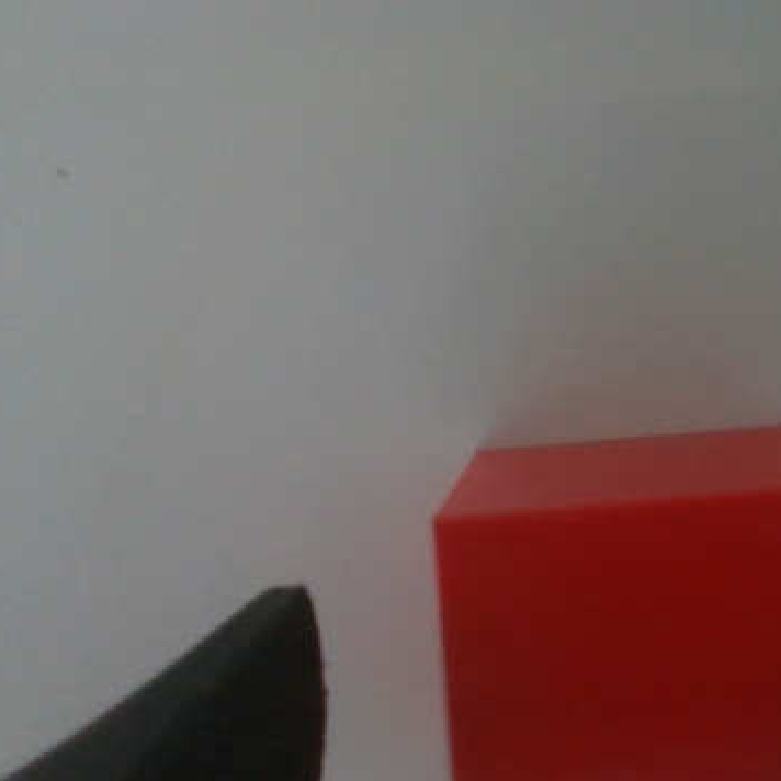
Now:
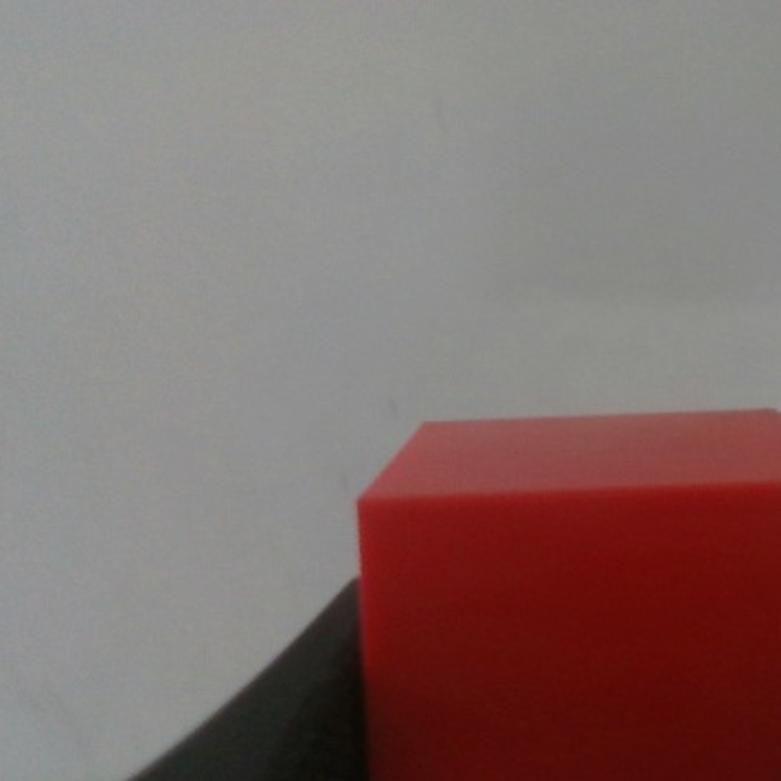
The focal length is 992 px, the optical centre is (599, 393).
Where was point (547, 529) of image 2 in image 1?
moved
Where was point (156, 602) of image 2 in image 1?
out of view
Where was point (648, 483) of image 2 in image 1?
moved
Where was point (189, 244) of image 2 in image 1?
out of view
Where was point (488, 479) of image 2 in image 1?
moved
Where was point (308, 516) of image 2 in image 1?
out of view
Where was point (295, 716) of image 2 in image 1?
on the gripper
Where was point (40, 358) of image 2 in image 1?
out of view
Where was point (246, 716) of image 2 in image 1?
on the gripper
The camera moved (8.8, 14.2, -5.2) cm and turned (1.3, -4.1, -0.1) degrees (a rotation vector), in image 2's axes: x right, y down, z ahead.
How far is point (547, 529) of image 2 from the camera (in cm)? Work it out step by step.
Same point in image 1: it moved, so can't triangulate
Depth ≈ 9.9 cm
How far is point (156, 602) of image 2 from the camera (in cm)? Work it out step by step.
Same point in image 1: out of view, so can't triangulate
Depth ≈ 22.1 cm
